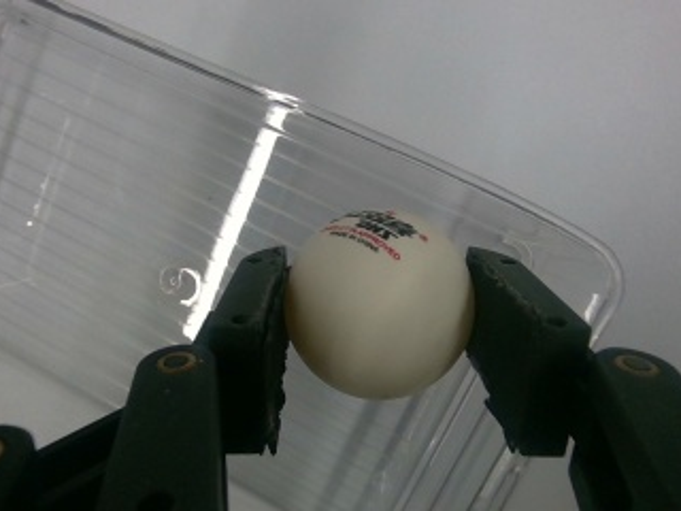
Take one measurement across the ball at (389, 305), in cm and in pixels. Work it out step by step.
Physical size ≈ 3.2 cm
Opposite edges: (290, 305), (471, 305)
Size in the image = 471 − 290 = 181 px
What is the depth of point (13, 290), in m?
0.221
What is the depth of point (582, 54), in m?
0.167
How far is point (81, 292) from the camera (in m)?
0.214
